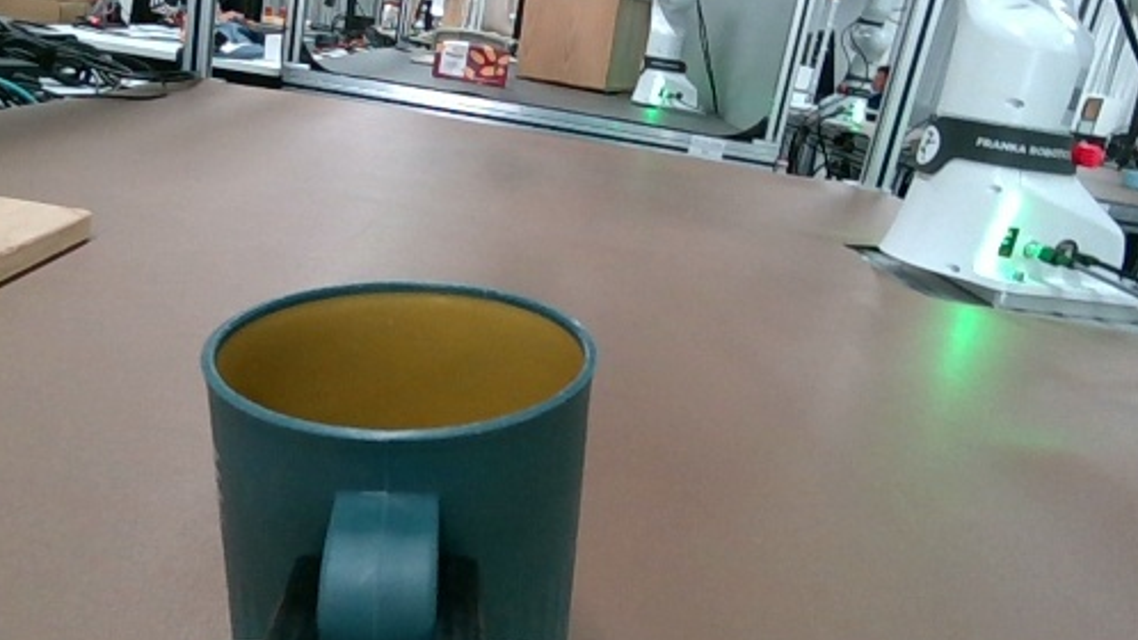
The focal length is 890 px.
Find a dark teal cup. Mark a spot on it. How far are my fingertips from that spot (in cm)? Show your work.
Where the fingertips would meet: at (383, 607), depth ≈ 16.4 cm
Dark teal cup: at (469, 474), depth ≈ 14.3 cm
Forward = object depth − fingertip depth = 14.3 − 16.4 = -2.1 cm
Right of the fingertips ≈ 1.5 cm
Down from the fingertips ≈ -3.0 cm
Distance = √(forward² + right² + down²) = √((-2.1)² + 1.5² + (-3.0)²) = 4.0 cm
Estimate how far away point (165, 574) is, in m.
0.252
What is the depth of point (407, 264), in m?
0.608
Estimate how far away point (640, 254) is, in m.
0.737
